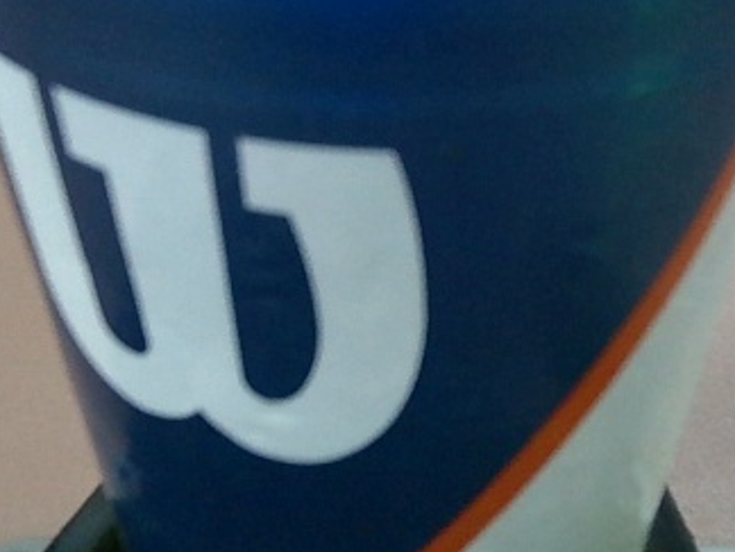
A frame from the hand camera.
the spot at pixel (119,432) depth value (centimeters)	10.5
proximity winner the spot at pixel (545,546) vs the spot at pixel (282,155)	spot at pixel (282,155)
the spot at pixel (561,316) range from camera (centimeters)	8.5
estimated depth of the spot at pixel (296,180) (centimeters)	7.6
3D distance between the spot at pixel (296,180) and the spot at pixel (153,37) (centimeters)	1.6
